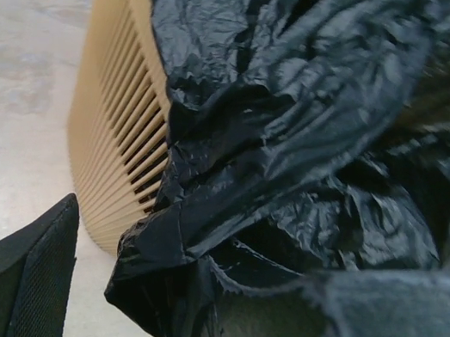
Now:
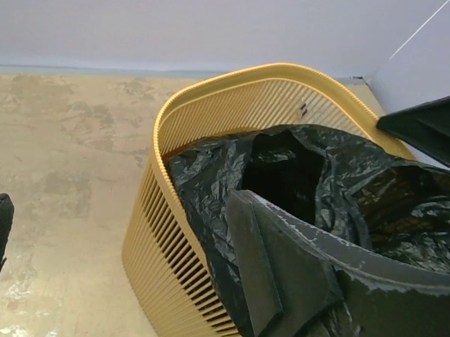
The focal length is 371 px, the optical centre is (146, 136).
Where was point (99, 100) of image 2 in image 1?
out of view
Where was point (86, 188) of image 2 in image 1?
[47, 74]
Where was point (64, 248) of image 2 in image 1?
[12, 153]
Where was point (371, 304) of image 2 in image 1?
on the gripper
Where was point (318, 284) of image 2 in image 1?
on the gripper
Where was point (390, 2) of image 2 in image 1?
out of view
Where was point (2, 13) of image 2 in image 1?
out of view
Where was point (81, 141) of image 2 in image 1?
[42, 8]
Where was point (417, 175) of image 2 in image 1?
moved
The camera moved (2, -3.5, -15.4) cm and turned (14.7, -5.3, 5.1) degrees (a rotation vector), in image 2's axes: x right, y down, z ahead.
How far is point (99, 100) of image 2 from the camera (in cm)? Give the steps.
In image 1: out of view, so can't triangulate
Depth: about 70.3 cm
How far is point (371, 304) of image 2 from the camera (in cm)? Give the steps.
In image 1: it moves with the camera, so can't triangulate
Depth: about 5.9 cm
